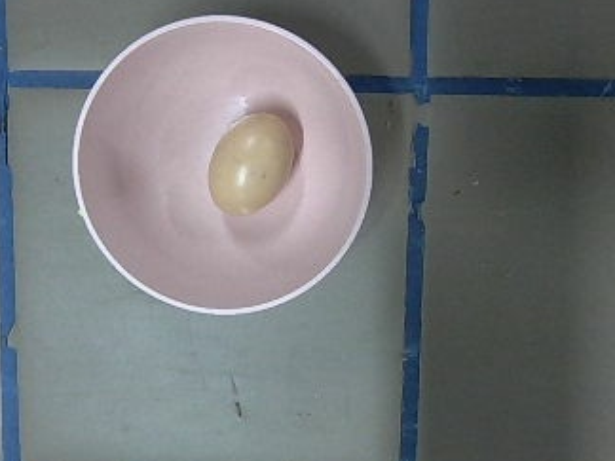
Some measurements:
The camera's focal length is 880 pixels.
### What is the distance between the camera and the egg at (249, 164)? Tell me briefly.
The depth is 46.8 centimeters.

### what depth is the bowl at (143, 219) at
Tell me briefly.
Maybe 48.1 centimeters.

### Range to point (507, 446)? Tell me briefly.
About 52.5 centimeters from the camera.

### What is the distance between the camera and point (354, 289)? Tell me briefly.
It's roughly 51.3 centimeters from the lens.

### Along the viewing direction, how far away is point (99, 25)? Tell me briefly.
Roughly 49.2 centimeters from the viewpoint.

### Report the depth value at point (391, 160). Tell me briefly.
I'd say 49.9 centimeters.

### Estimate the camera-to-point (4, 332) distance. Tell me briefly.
Roughly 52.6 centimeters.

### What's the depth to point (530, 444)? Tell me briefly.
Depth: 52.5 centimeters.

